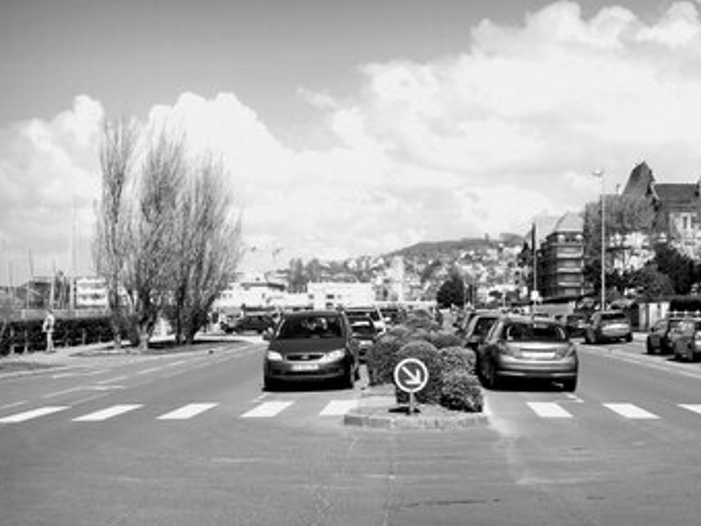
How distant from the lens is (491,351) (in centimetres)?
2331

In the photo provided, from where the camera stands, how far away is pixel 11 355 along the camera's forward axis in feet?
146

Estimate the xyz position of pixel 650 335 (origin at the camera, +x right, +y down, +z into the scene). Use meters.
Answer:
(13.51, 3.25, 43.78)

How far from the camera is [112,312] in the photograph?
168 ft

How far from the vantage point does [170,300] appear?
54918 mm

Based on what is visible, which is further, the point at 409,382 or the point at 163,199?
the point at 163,199

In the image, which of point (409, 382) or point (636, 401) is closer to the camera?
point (409, 382)

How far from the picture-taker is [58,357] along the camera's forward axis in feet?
145

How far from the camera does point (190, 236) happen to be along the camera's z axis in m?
56.1

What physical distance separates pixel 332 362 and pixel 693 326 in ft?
63.7

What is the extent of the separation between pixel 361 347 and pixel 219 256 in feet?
88.9

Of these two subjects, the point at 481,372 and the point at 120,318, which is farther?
the point at 120,318

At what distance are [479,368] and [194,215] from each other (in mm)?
34734

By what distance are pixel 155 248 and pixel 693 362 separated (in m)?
28.1

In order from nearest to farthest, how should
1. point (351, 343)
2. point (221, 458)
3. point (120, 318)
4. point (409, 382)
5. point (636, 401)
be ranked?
point (221, 458)
point (409, 382)
point (636, 401)
point (351, 343)
point (120, 318)

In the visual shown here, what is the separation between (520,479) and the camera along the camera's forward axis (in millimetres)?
10557

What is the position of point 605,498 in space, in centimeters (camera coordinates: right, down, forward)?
(246, 227, 940)

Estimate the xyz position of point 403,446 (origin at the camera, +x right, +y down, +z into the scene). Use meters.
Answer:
(0.71, 2.48, 13.32)

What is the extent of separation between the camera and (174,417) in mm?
17915

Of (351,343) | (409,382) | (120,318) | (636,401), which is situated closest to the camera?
(409,382)

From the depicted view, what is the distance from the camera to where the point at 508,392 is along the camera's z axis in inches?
887

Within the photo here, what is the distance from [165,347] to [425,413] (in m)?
41.1

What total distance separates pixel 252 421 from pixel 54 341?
40503 mm
